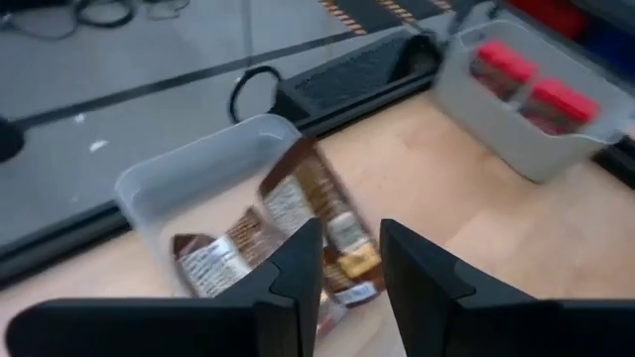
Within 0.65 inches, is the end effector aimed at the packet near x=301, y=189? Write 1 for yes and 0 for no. 0
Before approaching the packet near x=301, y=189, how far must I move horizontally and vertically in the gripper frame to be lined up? Go 2.5 centimeters left and 3.2 centimeters down.
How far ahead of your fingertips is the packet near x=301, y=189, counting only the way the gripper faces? Around 12.6 centimeters forward.
